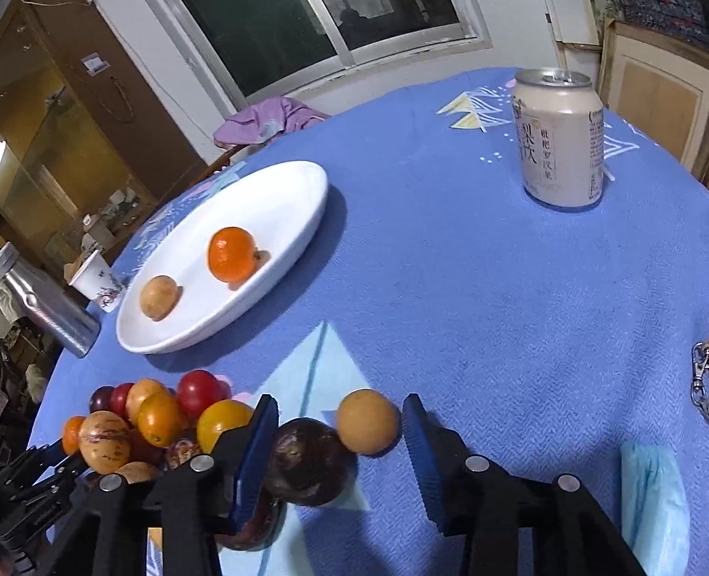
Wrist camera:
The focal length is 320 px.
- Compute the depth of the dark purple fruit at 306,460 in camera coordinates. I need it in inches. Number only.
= 4.8
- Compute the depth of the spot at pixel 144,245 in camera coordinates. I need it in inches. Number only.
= 20.5
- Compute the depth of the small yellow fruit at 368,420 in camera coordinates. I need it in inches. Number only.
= 5.0
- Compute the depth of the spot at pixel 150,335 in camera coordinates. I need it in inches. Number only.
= 10.3
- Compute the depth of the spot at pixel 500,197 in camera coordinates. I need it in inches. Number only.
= 8.8
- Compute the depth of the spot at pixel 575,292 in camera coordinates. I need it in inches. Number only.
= 5.7
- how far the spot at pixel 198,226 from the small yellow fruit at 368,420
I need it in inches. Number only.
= 13.9
